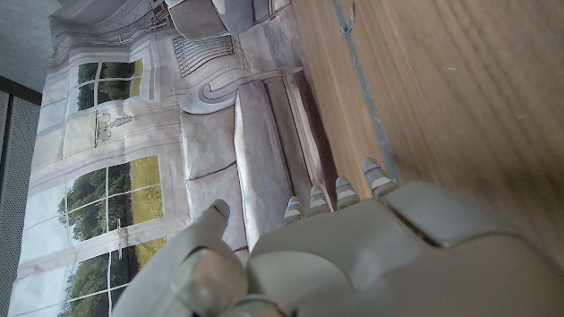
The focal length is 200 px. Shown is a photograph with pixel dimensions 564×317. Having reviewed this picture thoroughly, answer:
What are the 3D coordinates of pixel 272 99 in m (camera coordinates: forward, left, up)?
(0.526, 0.025, 0.141)

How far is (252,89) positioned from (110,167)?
41.0cm

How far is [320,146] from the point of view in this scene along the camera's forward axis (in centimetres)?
48.5

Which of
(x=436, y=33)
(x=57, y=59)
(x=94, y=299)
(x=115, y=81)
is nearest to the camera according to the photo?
(x=436, y=33)

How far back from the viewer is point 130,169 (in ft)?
1.648

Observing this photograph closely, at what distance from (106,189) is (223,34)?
525 mm

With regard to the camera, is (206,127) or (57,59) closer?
(206,127)

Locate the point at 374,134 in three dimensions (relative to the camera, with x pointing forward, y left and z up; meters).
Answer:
(0.228, -0.104, 0.024)

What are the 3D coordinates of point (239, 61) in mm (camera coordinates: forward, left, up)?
(583, 124, 259)

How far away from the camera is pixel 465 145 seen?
0.381ft

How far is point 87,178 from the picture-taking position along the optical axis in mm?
501

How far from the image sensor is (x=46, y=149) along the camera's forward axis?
21.93 inches

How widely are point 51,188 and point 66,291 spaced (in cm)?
24.9

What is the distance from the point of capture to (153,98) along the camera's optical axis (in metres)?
0.580

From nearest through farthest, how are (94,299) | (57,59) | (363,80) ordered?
(363,80), (94,299), (57,59)

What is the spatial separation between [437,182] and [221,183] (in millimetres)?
441

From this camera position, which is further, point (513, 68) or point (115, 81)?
point (115, 81)

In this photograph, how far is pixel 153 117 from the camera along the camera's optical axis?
1.816 feet

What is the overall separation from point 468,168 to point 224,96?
0.545 metres

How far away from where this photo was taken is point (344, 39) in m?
0.257

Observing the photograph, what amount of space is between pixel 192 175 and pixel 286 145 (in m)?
0.255

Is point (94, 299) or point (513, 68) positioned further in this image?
point (94, 299)

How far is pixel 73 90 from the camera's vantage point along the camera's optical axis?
600 mm
